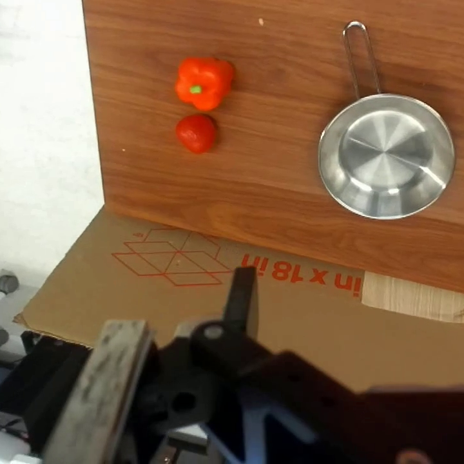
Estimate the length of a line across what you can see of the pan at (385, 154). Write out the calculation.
Actual size: about 11.7 cm
Edge pixels: (319, 172), (410, 96)
Size in pixels = sqrt((410 - 319)^2 + (172 - 96)^2) = 119 px
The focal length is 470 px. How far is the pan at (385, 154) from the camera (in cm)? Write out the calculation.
Distance from the camera = focal length * actual size / size in pixels = 470 * 11.7 / 119 = 46.2 cm
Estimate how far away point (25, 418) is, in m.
1.409
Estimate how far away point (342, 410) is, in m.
0.082
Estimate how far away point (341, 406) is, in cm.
8.3
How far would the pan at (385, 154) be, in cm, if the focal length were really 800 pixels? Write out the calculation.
Distance from the camera = focal length * actual size / size in pixels = 800 * 11.7 / 119 = 78.7 cm
